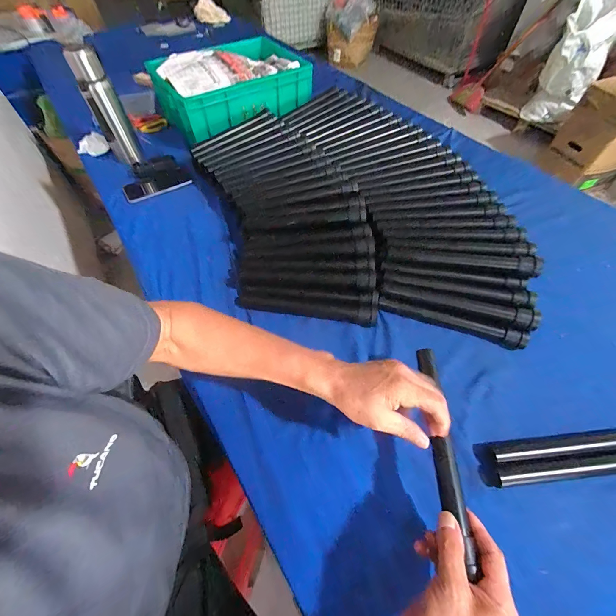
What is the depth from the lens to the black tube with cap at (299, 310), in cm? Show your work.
Edge pixels: (238, 304), (376, 315)
True span across the view ≈ 25.8 cm
Span in pixels = √((376 - 238)² + (315 - 304)²) = 138 px
Focal length ≈ 290 px
Distance = focal length · true span / span in pixels = 290 · 25.8 / 138 = 54.2 cm
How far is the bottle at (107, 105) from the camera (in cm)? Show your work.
Edge pixels: (73, 43), (134, 164)
True span across the view ≈ 33.7 cm
Span in pixels = √((134 - 73)² + (164 - 43)²) = 136 px
Distance = focal length · true span / span in pixels = 290 · 33.7 / 136 = 71.9 cm
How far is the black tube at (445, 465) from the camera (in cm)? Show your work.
Edge pixels: (418, 350), (471, 582)
True span across the view ≈ 28.5 cm
Span in pixels = √((471 - 418)² + (582 - 350)²) = 238 px
Distance = focal length · true span / span in pixels = 290 · 28.5 / 238 = 34.7 cm
